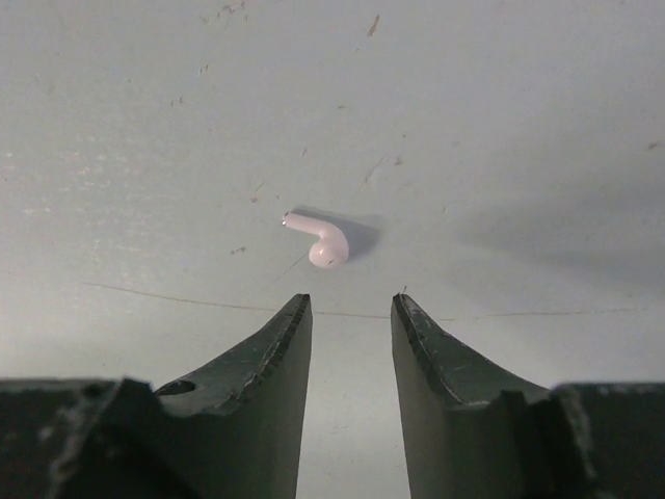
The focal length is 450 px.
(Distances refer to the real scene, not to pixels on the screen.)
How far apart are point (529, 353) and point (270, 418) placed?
15.6 centimetres

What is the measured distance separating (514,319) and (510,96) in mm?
92

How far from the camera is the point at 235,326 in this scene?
0.23 m

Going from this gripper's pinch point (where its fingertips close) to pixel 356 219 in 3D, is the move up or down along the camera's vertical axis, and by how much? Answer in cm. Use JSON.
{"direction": "up", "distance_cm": 3.0}

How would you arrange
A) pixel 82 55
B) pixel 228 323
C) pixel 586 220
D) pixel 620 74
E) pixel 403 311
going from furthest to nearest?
pixel 228 323 → pixel 82 55 → pixel 586 220 → pixel 620 74 → pixel 403 311

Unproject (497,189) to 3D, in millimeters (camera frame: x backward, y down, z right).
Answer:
(-170, -23, 64)

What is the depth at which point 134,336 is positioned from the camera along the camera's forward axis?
0.24 meters

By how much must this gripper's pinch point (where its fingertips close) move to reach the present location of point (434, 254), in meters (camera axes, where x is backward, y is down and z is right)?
(-0.037, -0.016, 0.037)

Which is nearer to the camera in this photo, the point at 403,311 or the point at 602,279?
the point at 403,311

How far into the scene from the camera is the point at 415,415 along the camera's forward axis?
8.6 cm

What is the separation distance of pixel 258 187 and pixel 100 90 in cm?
7.9

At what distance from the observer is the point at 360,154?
17.8cm

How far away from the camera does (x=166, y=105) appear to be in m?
0.19

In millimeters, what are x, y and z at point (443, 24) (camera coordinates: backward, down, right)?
(-154, -79, 39)

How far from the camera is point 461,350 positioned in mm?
94

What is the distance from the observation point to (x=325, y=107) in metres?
0.17

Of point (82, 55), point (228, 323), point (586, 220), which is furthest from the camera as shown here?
point (228, 323)

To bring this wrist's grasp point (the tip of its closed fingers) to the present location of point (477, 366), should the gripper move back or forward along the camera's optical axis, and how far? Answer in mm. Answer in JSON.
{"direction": "back", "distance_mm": 65}

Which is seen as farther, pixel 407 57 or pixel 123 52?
pixel 123 52

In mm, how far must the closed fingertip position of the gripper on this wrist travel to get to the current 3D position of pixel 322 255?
51

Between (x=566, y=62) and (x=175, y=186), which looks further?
(x=175, y=186)

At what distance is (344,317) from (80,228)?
13.8 cm

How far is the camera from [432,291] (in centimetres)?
19.3

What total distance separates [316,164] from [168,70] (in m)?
0.07

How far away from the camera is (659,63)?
0.14 m

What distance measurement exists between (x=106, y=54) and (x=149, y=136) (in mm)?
36

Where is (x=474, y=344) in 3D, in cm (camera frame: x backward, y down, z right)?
(-19.7, 4.3, 6.4)
